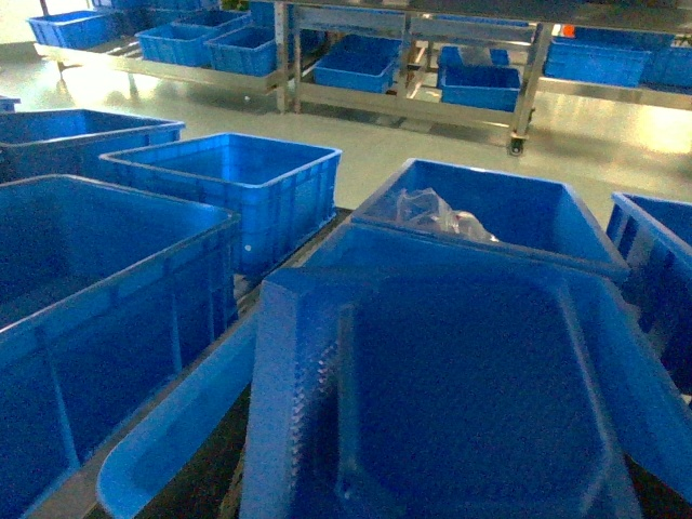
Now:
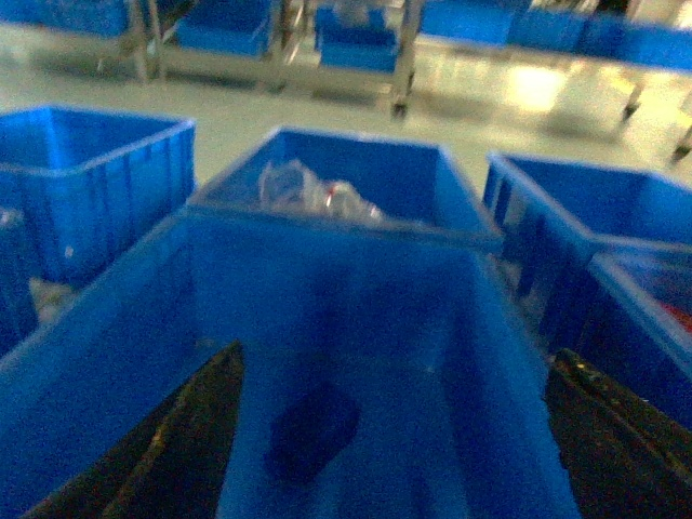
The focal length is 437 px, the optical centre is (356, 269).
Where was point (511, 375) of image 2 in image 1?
[634, 378]
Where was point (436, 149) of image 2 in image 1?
[560, 186]
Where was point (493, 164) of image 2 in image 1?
[618, 203]
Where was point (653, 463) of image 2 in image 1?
on the gripper
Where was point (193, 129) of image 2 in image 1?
[338, 156]
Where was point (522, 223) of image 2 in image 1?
[647, 260]
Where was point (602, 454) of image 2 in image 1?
on the gripper
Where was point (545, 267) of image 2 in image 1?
[669, 303]
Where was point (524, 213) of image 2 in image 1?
[651, 251]
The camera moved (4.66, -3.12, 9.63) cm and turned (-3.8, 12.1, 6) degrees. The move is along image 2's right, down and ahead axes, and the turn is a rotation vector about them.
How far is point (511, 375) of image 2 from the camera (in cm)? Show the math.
Match in image 1: (634, 378)
Lens distortion: small
With the camera's turn undone = (634, 378) rotated by (3.8, -12.1, -6) degrees = (523, 317)
Disparity in y = 317 - 375 = -58 px
Pixels from centre = 317 - 269 = 48 px
Depth = (focal length · move down - pixels from centre · move ahead) / disparity = (437 · (-3.12) - 48 · 9.63) / (-58) = (-1363.44 - 462.24) / (-58) = -1825.68 / (-58) = 31.5 cm
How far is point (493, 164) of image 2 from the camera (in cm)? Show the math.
Match in image 1: (618, 203)
Lens distortion: small
With the camera's turn undone = (618, 203) rotated by (3.8, -12.1, -6) degrees = (499, 160)
Disparity in x = 499 - 493 = 6 px, too small to triangulate
Depth ≈ 83.1 cm
